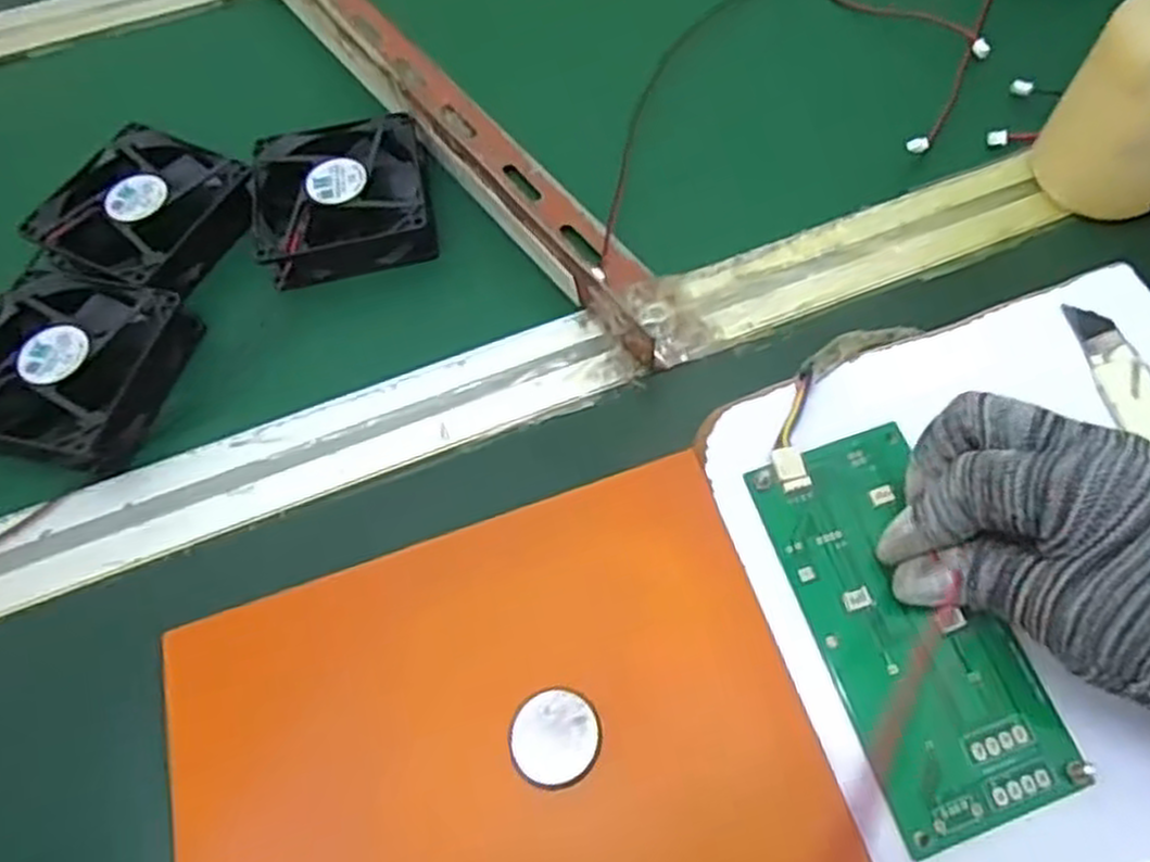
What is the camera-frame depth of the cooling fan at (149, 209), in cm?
41.5
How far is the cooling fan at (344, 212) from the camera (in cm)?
41.6
